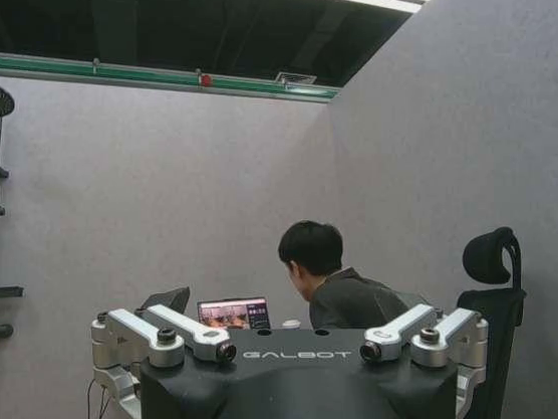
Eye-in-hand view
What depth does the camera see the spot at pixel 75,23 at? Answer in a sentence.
Looking through the camera, the spot at pixel 75,23 is about 446 centimeters away.
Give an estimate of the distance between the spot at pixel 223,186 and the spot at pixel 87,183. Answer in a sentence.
The estimated distance from the spot at pixel 87,183 to the spot at pixel 223,186 is 69 centimeters.
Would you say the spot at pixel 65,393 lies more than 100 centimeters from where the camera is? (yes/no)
Yes.
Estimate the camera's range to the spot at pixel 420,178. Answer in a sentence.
The z-distance from the camera to the spot at pixel 420,178 is 177 centimeters.
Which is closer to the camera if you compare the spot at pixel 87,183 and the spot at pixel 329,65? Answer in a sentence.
Of the spot at pixel 87,183 and the spot at pixel 329,65, the one in front from the camera's view is the spot at pixel 87,183.
